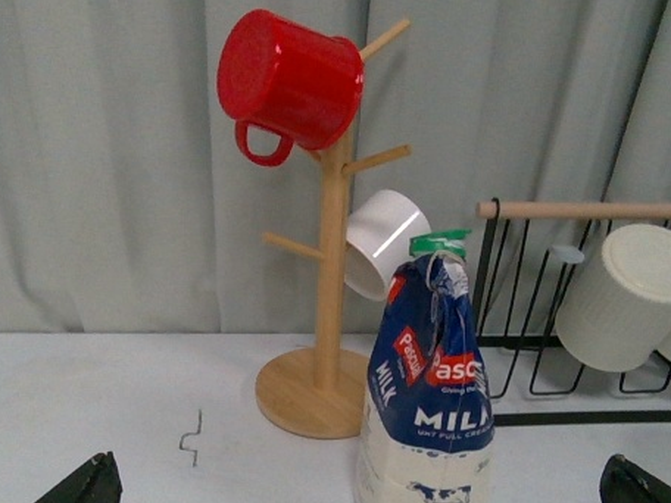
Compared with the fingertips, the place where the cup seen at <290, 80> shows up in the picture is higher.
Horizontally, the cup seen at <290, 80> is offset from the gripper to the left.
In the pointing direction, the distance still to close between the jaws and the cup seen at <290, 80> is 0.295 m.
